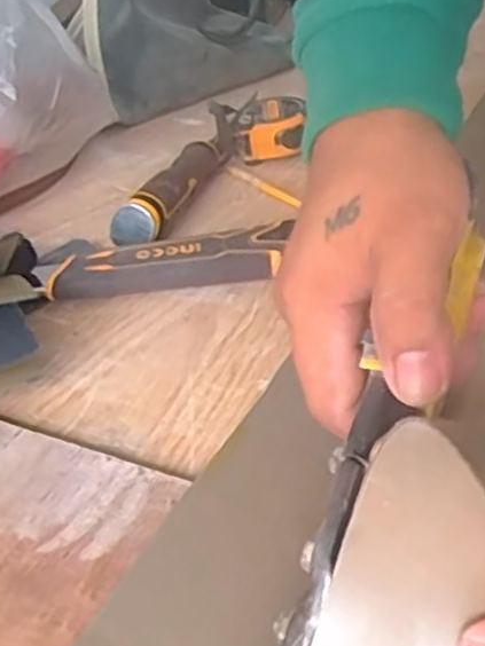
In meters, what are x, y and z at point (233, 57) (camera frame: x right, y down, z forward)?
(-0.008, -0.250, 0.721)

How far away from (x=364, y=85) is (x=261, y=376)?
0.162 metres

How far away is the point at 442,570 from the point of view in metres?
0.223

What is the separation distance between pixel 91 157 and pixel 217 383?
0.309m

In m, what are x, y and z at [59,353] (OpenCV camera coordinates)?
(-0.096, 0.014, 0.426)

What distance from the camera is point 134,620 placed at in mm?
279

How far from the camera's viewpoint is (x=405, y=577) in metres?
0.226

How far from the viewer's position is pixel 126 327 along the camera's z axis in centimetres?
44.4

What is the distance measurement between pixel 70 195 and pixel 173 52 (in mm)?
186

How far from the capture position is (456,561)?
0.724ft

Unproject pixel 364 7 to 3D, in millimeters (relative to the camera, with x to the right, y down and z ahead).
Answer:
(48, -125, 299)

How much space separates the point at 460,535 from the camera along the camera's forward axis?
216 millimetres

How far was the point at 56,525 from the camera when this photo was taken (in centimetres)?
31.8

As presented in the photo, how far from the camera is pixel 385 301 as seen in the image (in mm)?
251

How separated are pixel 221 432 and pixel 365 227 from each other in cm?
14.3

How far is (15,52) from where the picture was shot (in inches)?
19.29

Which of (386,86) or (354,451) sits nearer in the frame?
(354,451)

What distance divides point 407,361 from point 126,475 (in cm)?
14.1

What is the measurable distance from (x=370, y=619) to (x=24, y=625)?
12.2cm
